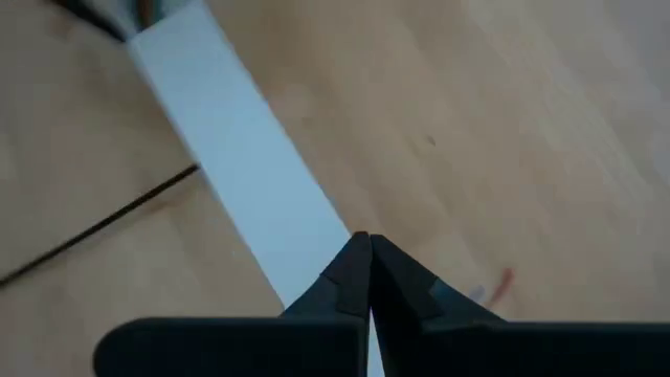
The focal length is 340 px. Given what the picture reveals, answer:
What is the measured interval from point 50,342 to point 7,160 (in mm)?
161

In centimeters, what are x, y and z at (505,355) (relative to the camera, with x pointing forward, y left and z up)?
(3.6, -1.8, -1.8)

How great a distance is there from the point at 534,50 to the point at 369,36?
0.13 metres

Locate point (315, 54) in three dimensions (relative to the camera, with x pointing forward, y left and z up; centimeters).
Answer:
(28.8, 1.8, 11.4)

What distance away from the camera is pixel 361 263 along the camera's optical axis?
82 millimetres

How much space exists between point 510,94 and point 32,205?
39.6cm

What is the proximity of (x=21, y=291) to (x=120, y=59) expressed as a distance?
0.20 metres

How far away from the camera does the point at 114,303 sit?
0.834ft

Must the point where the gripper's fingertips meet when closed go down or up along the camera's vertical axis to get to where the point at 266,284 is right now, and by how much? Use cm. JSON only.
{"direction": "down", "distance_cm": 5.0}

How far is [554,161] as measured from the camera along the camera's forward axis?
0.807 feet

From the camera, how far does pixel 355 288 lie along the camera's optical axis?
0.07 meters

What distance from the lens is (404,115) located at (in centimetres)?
26.7

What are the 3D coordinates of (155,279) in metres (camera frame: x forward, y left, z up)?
(0.256, 0.138, -0.068)

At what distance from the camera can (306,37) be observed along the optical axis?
0.961 feet

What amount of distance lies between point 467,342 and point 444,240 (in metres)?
0.21

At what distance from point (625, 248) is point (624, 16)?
0.19 meters

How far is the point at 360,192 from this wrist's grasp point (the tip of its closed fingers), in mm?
148

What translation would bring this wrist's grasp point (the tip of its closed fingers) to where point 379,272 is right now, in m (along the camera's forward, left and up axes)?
(-0.025, 0.000, -0.002)

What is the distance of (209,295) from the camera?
0.25 metres

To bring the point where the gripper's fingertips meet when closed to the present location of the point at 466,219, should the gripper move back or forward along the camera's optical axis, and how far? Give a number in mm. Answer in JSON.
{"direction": "forward", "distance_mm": 134}

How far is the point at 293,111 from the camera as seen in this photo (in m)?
0.28

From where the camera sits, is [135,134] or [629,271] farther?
[135,134]

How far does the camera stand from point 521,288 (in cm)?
22.9
